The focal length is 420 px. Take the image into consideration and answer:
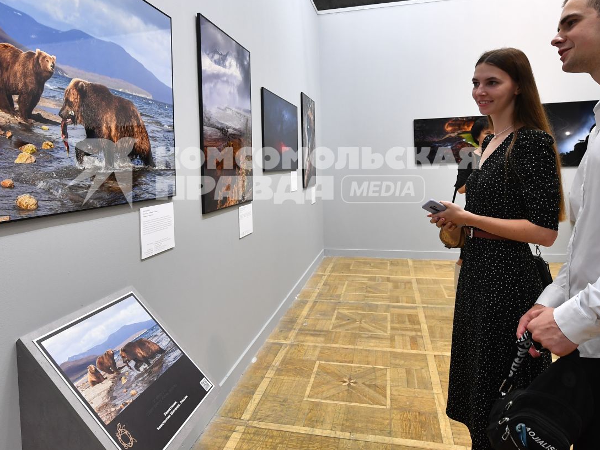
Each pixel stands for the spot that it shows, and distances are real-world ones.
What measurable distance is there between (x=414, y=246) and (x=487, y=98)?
17.5ft

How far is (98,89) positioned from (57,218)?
48cm

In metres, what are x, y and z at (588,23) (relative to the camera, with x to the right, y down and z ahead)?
(0.83, -0.59, 1.22)

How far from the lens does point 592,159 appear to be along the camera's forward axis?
126cm

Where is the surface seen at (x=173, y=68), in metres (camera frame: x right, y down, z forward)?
(-0.64, -0.79, 1.99)

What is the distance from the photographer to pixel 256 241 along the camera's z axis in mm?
3435

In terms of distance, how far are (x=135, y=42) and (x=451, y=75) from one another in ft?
19.0

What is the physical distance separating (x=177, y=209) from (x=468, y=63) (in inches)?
225

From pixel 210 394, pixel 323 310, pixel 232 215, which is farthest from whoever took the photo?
pixel 323 310

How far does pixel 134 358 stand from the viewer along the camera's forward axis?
139 cm

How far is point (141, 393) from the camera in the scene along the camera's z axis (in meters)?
1.32

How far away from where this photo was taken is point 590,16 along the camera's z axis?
3.99 ft

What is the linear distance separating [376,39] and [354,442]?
19.1ft

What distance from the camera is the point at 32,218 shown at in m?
1.20

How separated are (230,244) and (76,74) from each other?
1.70m

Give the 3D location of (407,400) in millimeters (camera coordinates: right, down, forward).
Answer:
(660, 1083, 2887)

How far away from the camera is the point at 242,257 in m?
3.13

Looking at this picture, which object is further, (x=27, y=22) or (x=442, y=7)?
(x=442, y=7)

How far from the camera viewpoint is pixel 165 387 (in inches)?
55.3

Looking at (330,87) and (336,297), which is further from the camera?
(330,87)

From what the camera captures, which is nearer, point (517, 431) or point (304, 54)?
point (517, 431)

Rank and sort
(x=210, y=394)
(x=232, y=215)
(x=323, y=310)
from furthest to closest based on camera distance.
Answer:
(x=323, y=310), (x=232, y=215), (x=210, y=394)

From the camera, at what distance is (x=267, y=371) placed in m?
3.23
